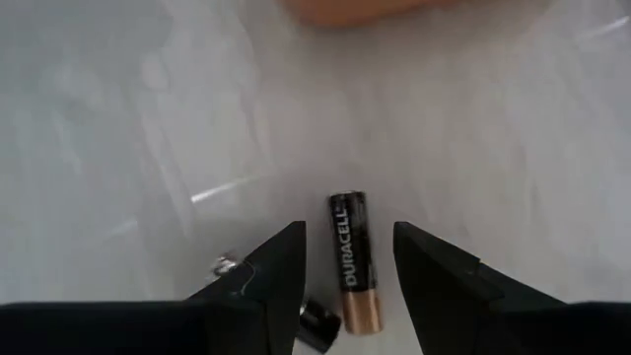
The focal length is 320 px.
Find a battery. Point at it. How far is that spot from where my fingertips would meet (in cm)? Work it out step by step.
Where the fingertips would meet: at (349, 233), depth ~ 10.9 cm
Battery: at (347, 202), depth ~ 11.1 cm
Ahead = object depth - fingertip depth = 11.1 - 10.9 = 0.2 cm
Right of the fingertips ~ 0.0 cm
Down from the fingertips ~ -1.0 cm
Total distance = sqrt(ahead**2 + right**2 + down**2) = sqrt(0.2**2 + 0.0**2 + (-1.0)**2) = 1.0 cm
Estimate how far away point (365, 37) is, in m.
0.125
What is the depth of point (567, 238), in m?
0.120
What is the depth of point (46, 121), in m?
0.122
